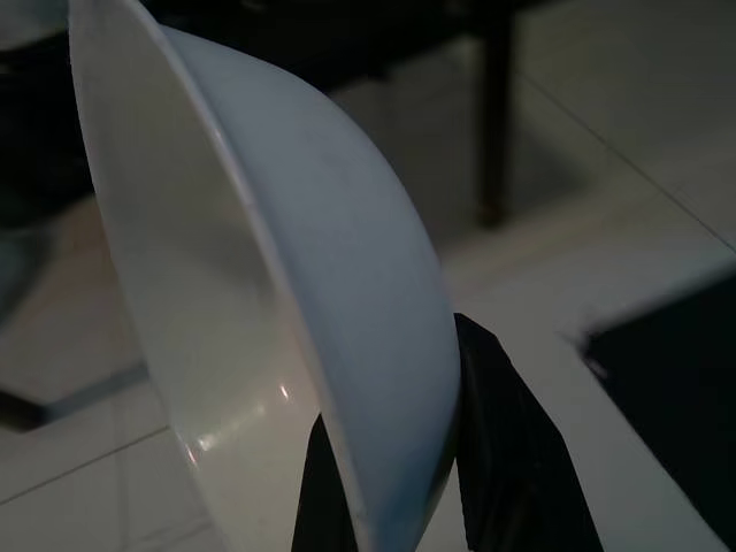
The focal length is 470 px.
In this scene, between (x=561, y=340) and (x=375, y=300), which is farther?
(x=561, y=340)

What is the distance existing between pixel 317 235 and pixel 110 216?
0.156 metres

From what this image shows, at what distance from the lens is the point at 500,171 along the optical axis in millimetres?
838

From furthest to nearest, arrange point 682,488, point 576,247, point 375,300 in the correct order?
point 576,247, point 682,488, point 375,300

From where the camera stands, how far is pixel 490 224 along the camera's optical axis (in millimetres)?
899

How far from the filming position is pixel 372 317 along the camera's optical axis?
0.064 metres

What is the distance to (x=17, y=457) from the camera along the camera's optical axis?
82.8cm

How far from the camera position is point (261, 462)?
0.179 meters

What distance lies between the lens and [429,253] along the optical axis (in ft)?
0.262

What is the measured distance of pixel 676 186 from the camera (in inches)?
34.66

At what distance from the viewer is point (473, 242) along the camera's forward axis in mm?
885

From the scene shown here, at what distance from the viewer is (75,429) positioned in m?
0.833

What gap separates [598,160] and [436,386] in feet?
3.325

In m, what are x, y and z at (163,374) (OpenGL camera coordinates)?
(-0.088, -0.044, -0.203)

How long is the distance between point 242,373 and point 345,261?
0.148 meters

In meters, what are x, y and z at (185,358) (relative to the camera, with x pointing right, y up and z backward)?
(-0.077, -0.036, -0.198)

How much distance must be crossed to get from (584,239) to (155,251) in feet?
2.697

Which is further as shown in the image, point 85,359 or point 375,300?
point 85,359

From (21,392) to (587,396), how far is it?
0.998m

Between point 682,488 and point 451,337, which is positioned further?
point 682,488

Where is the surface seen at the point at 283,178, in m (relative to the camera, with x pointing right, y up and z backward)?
(-0.011, 0.013, -0.063)

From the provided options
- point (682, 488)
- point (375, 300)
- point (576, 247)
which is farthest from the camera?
point (576, 247)

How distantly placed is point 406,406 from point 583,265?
0.849 metres
